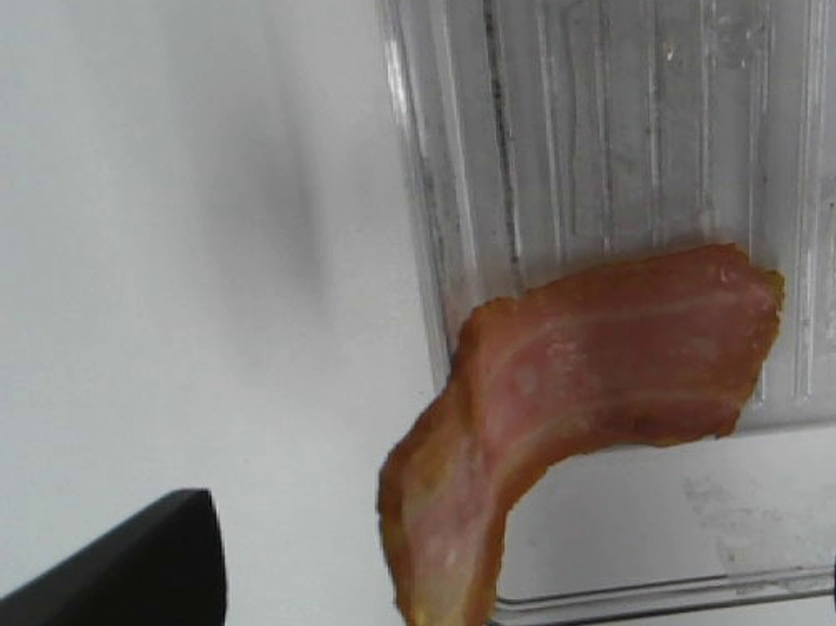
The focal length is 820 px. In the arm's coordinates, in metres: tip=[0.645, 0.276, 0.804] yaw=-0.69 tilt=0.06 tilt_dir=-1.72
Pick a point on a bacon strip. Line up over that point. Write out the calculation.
Bacon strip: at (567, 397)
Spot straight below the gripper: (517, 364)
Offset right in the image ≈ 0.012 m
Offset up in the image ≈ -0.011 m
Image right, in the arm's axes = (cos(yaw), sin(yaw)) = (cos(-0.69), sin(-0.69)) = (0.771, -0.637)
Image up, in the arm's axes = (-sin(yaw), cos(yaw)) = (0.637, 0.771)
Move = offset right × image right + offset up × image up = 0.012 × (0.771, -0.637) + (-0.011) × (0.637, 0.771) = (0.002, -0.016) m
New position = tip + move = (0.645, 0.276) + (0.002, -0.016) = (0.647, 0.260) m
Distance to move = √(0.002² + (-0.016)²) = 0.016 m
Lined up before the move (within 0.02 m)? 0.016 < 0.02, so yes
